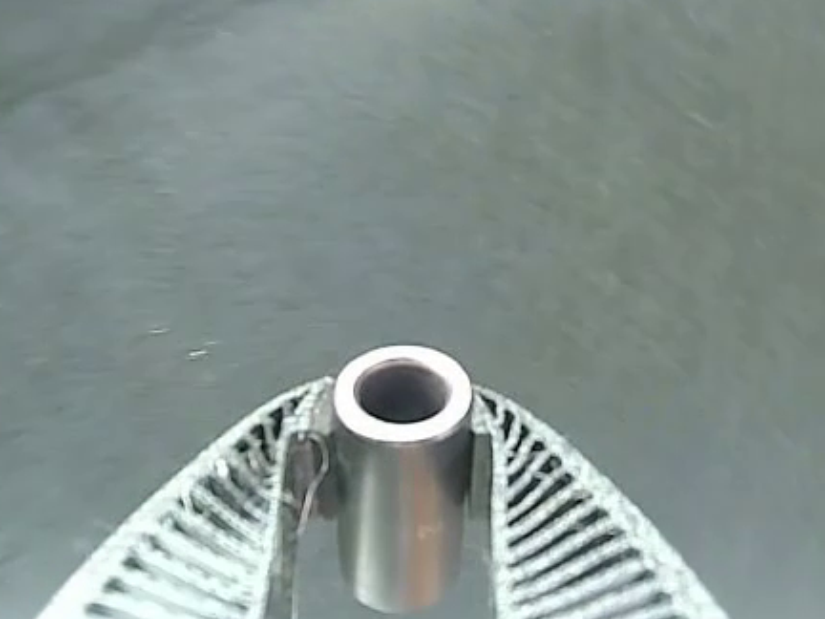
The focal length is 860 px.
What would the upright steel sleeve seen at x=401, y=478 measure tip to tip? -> 0.044m
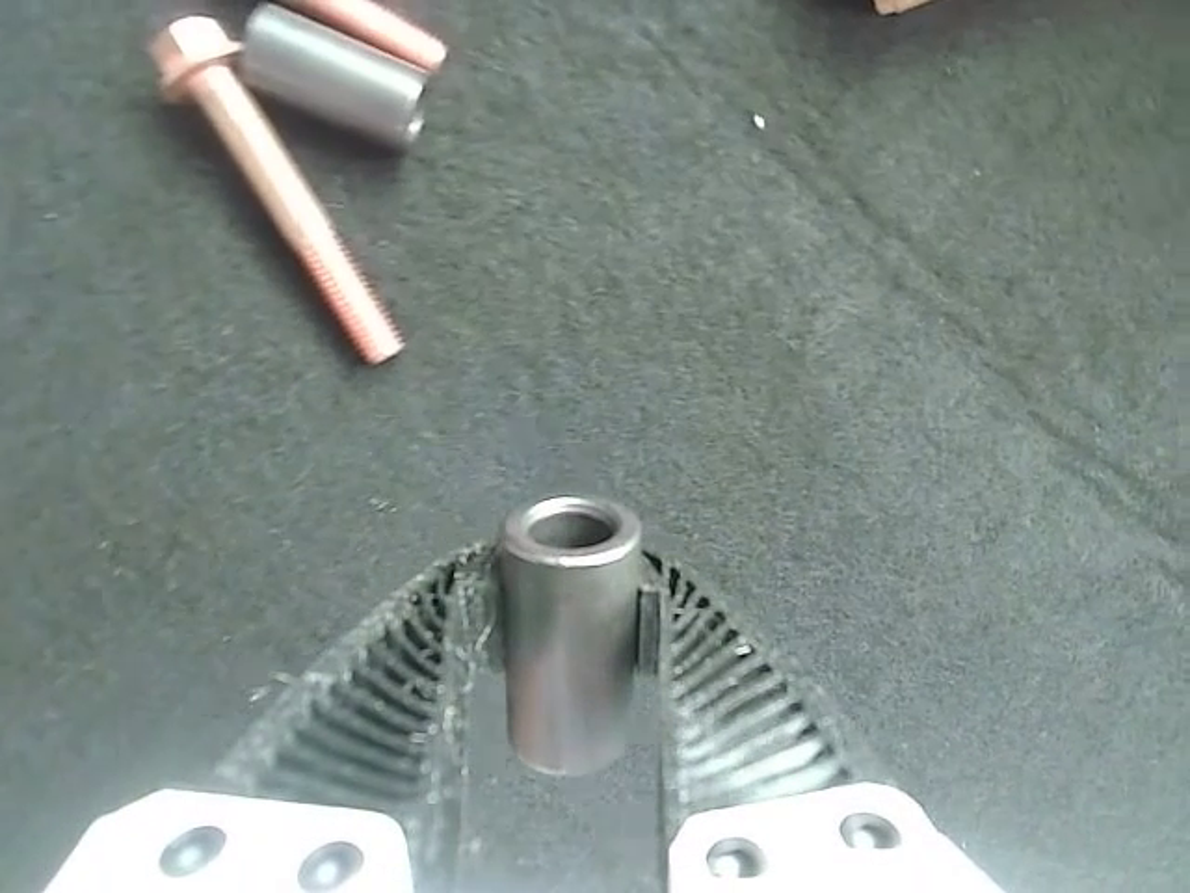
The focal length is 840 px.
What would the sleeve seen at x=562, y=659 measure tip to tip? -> 0.043m
